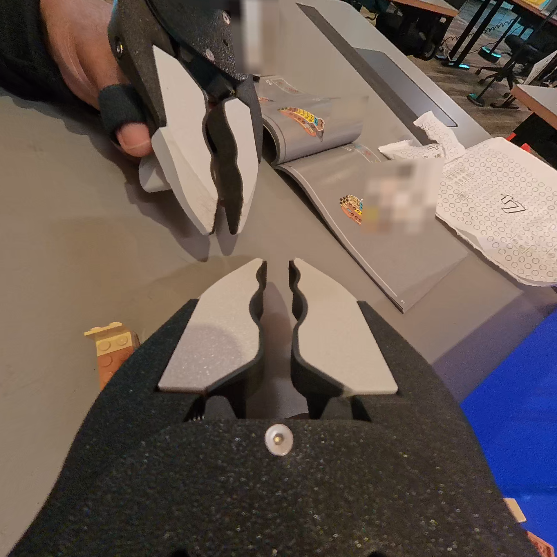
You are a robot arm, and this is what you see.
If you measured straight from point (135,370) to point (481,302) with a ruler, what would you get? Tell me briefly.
roughly 28.5cm
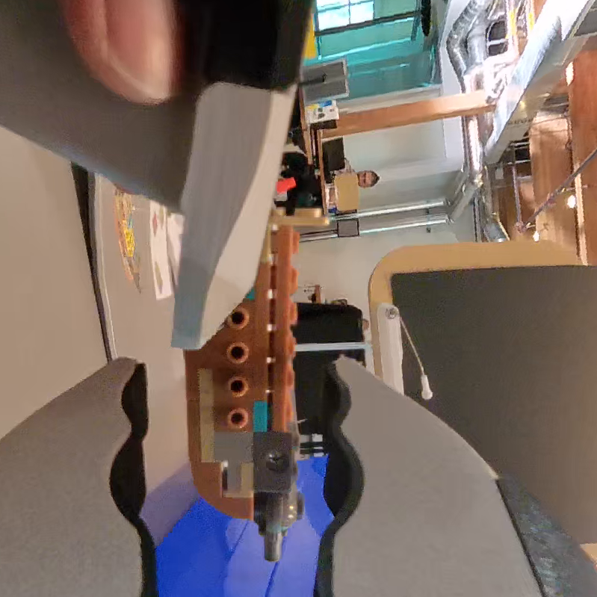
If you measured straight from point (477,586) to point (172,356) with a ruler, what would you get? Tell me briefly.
roughly 33.8cm
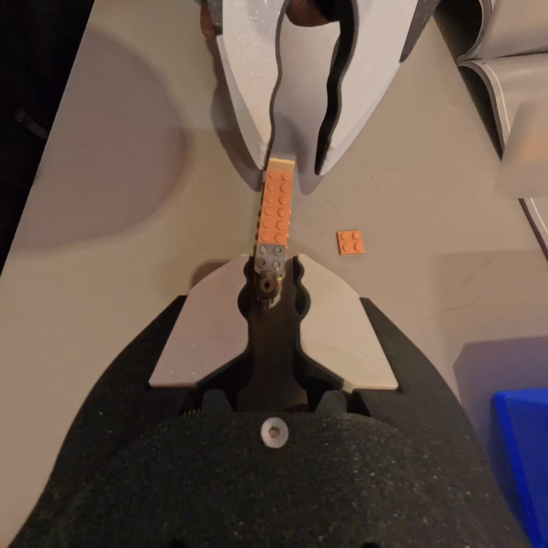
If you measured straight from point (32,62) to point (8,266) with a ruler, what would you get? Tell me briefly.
roughly 13.4cm
